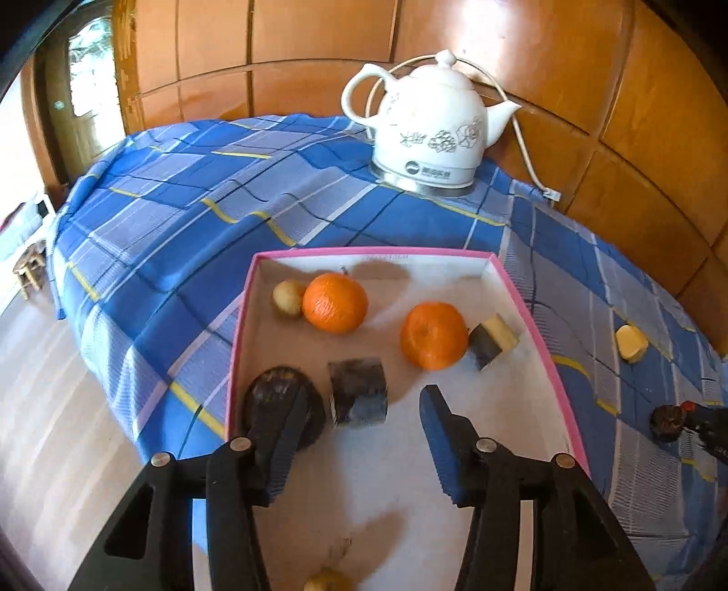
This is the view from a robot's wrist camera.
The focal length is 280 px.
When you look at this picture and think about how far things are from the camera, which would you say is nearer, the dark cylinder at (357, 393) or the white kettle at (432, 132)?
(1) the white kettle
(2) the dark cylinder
2
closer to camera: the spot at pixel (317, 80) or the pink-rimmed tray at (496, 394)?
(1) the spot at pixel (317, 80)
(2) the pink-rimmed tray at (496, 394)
2
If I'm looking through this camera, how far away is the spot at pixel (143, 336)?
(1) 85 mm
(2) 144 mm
2
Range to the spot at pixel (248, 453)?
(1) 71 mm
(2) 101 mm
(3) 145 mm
1
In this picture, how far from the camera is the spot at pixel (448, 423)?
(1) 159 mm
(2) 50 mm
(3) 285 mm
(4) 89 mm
4
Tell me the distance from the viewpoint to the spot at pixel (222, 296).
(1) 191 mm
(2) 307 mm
1
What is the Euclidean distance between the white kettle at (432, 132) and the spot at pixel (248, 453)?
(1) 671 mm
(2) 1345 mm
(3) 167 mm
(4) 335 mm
4
